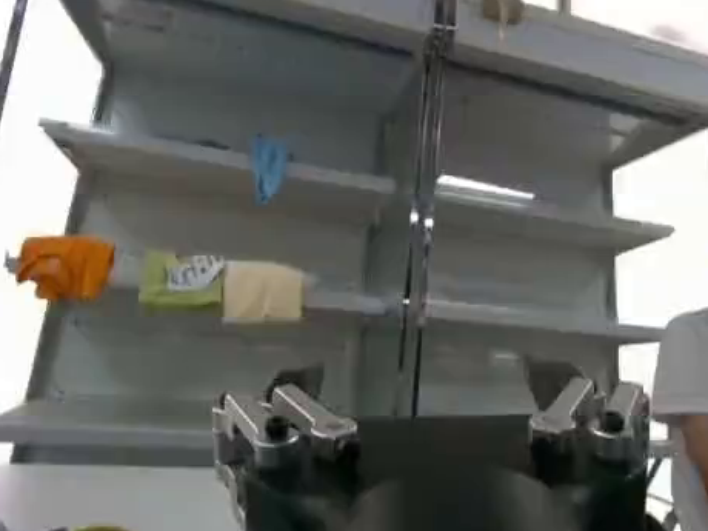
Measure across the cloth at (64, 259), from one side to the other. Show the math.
True size ≈ 14.7 cm
Edges: (64, 236), (64, 299)
Apparent size = 299 - 236 = 63 px
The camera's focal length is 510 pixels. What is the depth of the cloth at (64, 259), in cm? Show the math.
Depth = focal length * true size / apparent size = 510 * 14.7 / 63 = 119.0 cm
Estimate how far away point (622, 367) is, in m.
1.945
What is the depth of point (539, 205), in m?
1.563
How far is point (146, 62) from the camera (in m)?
1.600
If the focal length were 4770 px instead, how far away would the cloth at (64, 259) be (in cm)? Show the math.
Depth = focal length * true size / apparent size = 4770 * 14.7 / 63 = 1113.0 cm
